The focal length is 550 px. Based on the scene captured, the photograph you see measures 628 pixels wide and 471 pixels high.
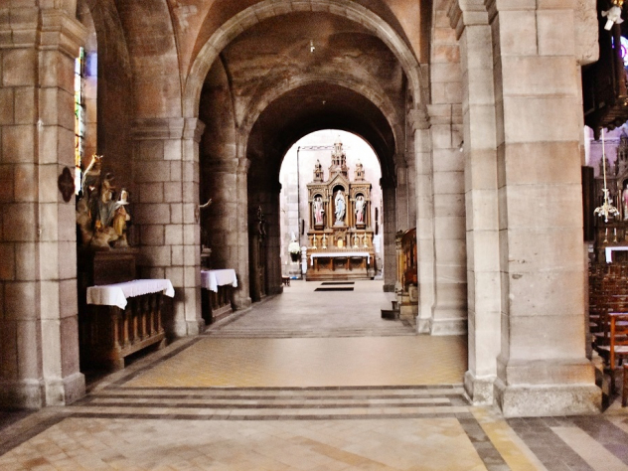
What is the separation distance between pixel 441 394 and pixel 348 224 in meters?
21.8

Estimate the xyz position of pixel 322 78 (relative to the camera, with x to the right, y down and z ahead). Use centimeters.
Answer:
(24, -444, 1542)

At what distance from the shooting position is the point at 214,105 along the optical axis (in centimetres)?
1458

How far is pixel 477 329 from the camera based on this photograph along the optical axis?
5563 mm

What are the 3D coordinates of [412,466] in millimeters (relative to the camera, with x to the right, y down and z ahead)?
(725, 1694, 3996)

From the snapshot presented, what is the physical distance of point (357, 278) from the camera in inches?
1050

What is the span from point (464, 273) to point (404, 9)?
201 inches

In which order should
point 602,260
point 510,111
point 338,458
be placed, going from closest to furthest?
1. point 338,458
2. point 510,111
3. point 602,260

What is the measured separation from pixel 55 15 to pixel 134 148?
4.51 metres

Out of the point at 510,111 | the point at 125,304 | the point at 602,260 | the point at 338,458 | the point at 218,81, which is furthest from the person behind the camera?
the point at 602,260

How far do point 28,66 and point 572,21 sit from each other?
565 cm

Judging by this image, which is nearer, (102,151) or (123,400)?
(123,400)

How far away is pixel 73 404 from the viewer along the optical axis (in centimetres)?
592

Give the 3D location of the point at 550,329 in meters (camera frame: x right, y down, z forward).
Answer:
(2.22, 0.88, 5.07)

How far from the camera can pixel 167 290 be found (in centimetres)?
926

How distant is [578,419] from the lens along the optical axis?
481cm

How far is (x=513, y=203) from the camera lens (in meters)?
5.14

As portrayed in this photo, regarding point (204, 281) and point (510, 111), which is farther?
point (204, 281)

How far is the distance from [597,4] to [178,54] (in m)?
7.14

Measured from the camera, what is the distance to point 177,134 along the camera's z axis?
33.6ft

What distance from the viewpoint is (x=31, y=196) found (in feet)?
19.3

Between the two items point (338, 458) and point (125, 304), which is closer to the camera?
point (338, 458)

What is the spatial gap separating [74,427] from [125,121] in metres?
6.95
